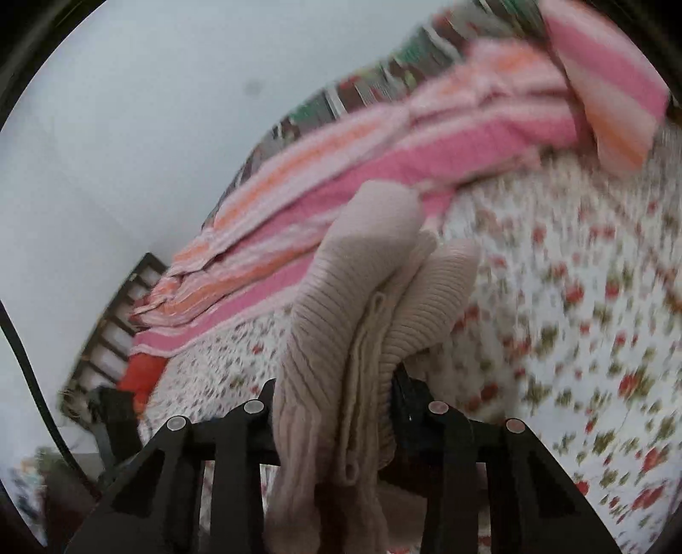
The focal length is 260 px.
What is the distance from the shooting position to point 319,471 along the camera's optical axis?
0.069 meters

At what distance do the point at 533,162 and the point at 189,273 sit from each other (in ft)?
2.855

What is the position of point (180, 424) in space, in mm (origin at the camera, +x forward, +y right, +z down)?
(63, -53, 43)

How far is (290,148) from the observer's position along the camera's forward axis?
0.478 m

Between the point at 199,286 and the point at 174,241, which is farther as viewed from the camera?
the point at 174,241

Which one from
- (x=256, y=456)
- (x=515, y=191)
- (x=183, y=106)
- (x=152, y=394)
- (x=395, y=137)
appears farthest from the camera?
(x=152, y=394)

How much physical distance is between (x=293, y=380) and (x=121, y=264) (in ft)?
4.844

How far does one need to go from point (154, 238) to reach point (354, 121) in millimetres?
1161

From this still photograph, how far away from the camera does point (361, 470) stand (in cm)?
7.3

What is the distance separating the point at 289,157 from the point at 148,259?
116.3cm

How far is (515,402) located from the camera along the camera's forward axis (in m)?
0.161

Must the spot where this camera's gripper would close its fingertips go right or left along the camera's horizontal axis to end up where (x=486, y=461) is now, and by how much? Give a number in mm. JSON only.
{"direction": "right", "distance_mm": 43}

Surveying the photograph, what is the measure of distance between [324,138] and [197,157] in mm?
586

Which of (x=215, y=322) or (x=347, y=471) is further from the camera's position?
(x=215, y=322)

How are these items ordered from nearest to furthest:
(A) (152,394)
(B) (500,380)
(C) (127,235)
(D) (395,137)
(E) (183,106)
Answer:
(B) (500,380)
(D) (395,137)
(E) (183,106)
(A) (152,394)
(C) (127,235)

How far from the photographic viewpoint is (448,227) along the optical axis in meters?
0.369

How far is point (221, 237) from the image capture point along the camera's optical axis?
1.788ft

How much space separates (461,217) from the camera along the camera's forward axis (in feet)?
1.202

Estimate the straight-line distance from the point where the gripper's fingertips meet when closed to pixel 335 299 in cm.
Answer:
5.1

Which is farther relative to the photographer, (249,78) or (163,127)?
(163,127)

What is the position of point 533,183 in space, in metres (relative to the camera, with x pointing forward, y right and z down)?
(0.309, 0.293, -0.167)

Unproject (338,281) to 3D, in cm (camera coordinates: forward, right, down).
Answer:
(9.4, -0.3, -0.3)

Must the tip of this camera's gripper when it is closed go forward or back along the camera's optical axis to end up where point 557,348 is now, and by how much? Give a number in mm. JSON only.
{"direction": "forward", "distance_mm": 34}

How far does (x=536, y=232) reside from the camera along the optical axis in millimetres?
255

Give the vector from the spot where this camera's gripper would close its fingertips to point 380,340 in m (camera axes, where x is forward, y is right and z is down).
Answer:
(-0.031, 0.012, -0.017)

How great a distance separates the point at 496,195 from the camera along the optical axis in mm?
344

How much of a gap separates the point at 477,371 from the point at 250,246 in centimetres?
49.9
